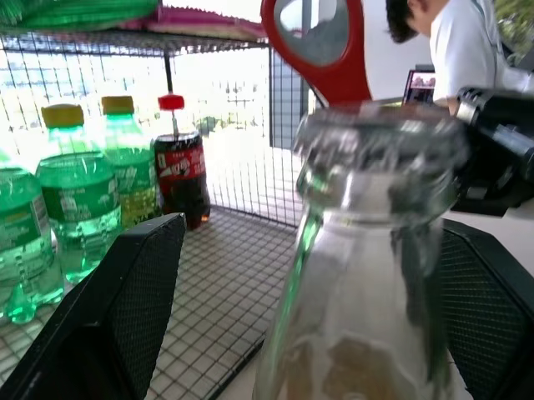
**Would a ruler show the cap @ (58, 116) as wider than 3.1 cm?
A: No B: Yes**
A

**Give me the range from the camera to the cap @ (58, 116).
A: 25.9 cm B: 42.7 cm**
A

